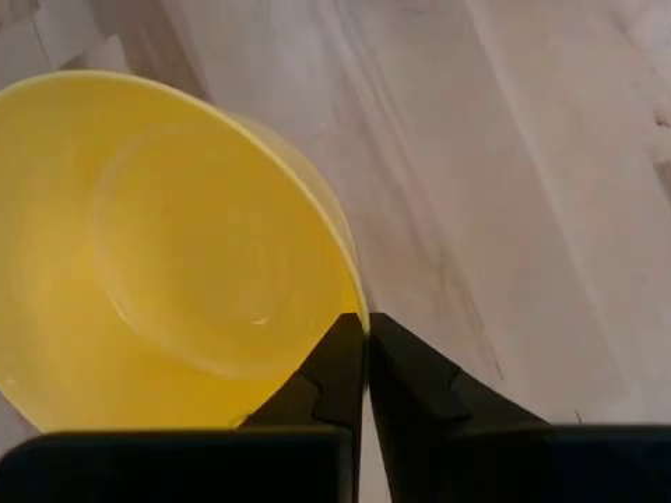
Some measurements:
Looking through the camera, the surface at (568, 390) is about 21 cm away.
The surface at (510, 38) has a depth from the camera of 22 cm.
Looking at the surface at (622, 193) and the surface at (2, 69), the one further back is the surface at (2, 69).
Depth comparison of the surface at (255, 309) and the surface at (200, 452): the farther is the surface at (255, 309).
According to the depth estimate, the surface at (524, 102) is 22 cm from the camera.
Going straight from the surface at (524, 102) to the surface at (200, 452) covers 23 cm.
